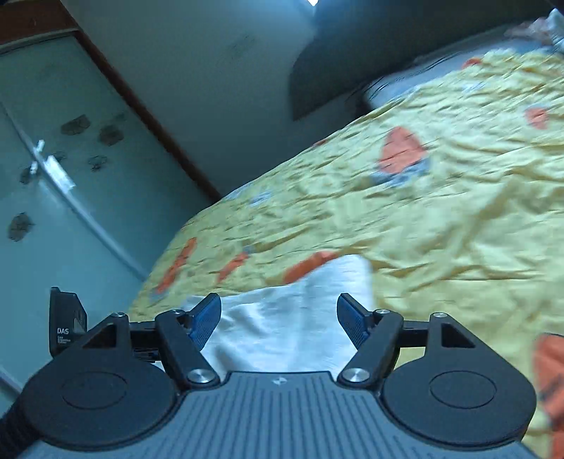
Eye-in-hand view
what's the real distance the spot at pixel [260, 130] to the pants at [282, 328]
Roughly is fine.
My estimate is 136 cm.
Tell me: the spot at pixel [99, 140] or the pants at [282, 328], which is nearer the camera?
The nearer one is the pants at [282, 328].
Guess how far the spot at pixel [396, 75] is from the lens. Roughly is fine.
Around 92 cm.
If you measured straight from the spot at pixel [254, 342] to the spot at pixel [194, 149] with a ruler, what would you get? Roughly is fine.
They're about 153 cm apart.
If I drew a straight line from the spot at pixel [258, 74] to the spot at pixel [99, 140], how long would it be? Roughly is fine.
Somewhere around 93 cm.
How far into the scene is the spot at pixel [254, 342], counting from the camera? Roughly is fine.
Approximately 27 cm.
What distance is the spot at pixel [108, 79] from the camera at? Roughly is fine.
124 cm or so.
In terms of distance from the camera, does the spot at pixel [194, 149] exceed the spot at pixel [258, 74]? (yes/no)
Yes
